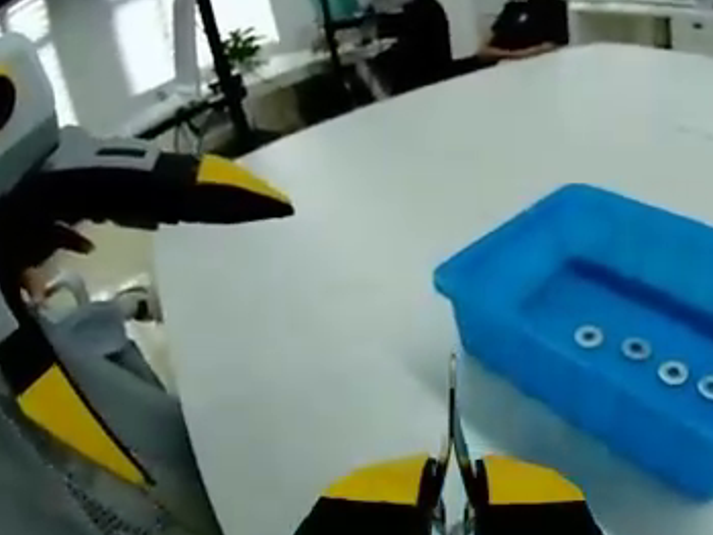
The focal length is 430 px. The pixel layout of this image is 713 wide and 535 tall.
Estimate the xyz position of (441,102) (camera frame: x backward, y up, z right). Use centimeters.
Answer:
(-67.5, 27.7, 13.4)

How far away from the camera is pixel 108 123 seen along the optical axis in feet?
11.229

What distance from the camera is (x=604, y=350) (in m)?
0.193

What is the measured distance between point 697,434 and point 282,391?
0.211 meters

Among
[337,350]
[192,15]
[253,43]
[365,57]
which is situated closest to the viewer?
[337,350]

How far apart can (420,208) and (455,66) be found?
2003 millimetres

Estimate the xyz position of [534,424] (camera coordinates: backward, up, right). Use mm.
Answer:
(-178, -74, 79)

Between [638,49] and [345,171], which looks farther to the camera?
[638,49]

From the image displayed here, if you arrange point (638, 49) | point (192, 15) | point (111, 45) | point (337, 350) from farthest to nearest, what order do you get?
point (111, 45)
point (638, 49)
point (192, 15)
point (337, 350)

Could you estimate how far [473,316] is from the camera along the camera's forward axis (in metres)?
0.195

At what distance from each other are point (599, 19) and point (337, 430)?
3.624m

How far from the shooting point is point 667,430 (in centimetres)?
11.3

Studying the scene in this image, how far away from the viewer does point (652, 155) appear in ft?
1.150

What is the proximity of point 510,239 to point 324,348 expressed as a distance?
0.129 metres

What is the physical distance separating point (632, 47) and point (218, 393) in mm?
1193

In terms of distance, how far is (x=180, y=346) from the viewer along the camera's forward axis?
12.15 inches

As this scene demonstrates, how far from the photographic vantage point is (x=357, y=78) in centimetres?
226.8

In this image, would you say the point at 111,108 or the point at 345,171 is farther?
the point at 111,108

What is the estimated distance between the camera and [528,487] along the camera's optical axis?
0.082 m

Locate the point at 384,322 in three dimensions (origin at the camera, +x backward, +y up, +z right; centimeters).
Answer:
(-27.0, -3.5, 1.7)

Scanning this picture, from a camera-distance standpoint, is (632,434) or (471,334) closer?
(632,434)

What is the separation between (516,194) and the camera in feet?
1.167

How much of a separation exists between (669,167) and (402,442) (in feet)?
1.152
